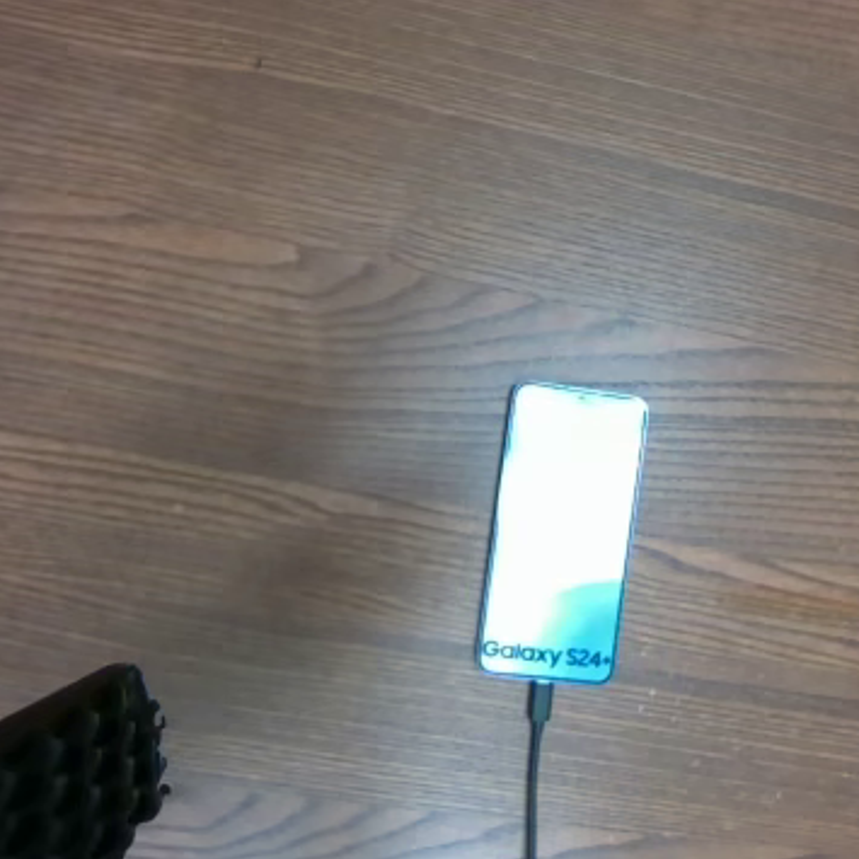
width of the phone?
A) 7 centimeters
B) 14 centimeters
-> A
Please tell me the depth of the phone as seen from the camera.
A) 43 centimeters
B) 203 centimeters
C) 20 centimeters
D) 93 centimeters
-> A
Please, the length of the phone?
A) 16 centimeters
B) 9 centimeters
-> A
